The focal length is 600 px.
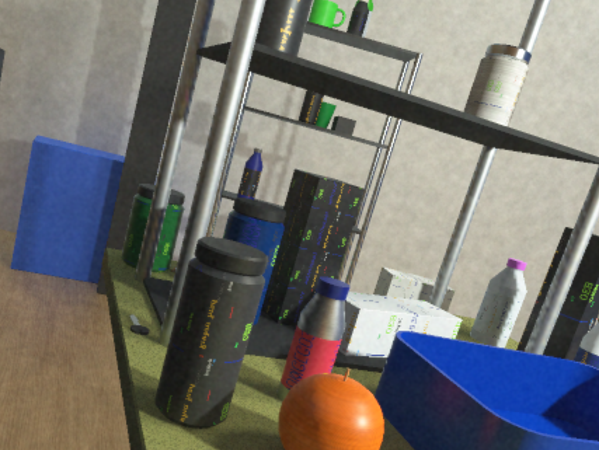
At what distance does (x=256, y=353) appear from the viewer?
2.207ft

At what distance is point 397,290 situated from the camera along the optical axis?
3.392 ft

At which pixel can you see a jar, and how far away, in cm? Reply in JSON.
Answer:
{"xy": [211, 332], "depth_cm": 45.2}

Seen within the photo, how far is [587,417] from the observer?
29.30 inches

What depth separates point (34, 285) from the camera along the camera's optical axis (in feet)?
8.28

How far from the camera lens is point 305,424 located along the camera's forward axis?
43.1 centimetres

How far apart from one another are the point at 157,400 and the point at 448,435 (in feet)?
0.82

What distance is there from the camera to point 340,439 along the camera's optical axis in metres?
0.42

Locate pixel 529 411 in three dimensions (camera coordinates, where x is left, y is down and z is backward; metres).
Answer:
(-0.278, 0.228, -0.742)

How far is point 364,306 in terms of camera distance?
758 mm

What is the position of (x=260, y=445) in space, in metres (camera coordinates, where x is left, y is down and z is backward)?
(0.032, 0.179, -0.475)

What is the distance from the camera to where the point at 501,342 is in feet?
3.46

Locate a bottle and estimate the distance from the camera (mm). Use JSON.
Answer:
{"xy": [501, 304], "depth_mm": 1045}
